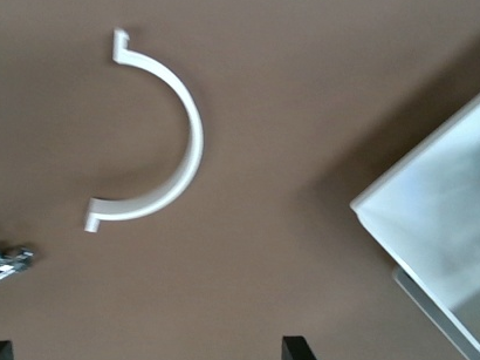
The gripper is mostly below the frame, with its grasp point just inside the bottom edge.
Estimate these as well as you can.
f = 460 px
The small metallic scrap at 2,263: how far in front of the fingers, along the direction the hand points?
Answer: Approx. 28.8 centimeters
Is the small metallic scrap at 2,263 right of the gripper or left of it?
Answer: Left
